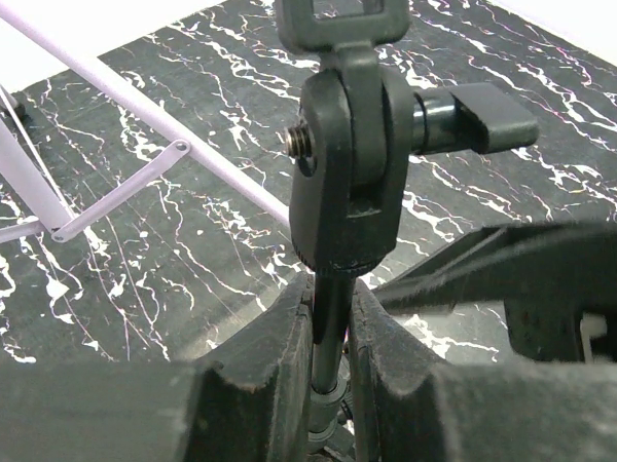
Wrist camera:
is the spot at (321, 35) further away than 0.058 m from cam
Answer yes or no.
yes

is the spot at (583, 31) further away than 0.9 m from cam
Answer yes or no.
no

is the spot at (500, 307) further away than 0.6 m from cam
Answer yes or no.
no

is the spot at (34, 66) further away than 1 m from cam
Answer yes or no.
no

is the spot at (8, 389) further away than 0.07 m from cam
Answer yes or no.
no

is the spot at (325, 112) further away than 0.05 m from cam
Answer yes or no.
yes

